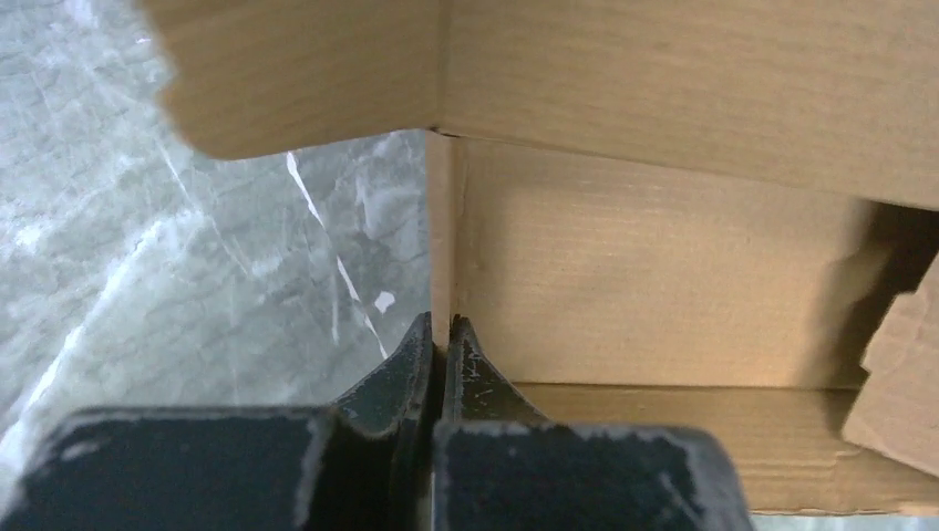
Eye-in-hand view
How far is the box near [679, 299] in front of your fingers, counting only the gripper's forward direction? 0.019m
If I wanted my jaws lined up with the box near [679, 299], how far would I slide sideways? right: 0.081m
